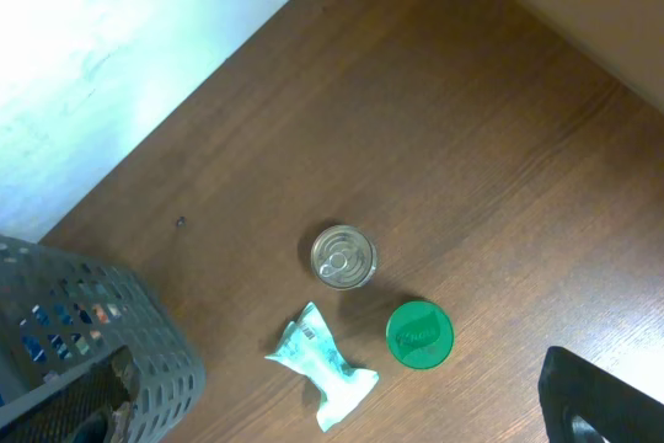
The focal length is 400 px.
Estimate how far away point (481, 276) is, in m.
0.463
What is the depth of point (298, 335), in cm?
46.5
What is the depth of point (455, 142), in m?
0.497
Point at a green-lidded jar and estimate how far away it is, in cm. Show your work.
Position in the image: (419, 331)
Edges: (386, 335), (454, 335)
Apparent size = 454 - 386 = 68 px
True size: about 6.5 cm
Depth = focal length * true size / apparent size = 400 * 6.5 / 68 = 38.2 cm
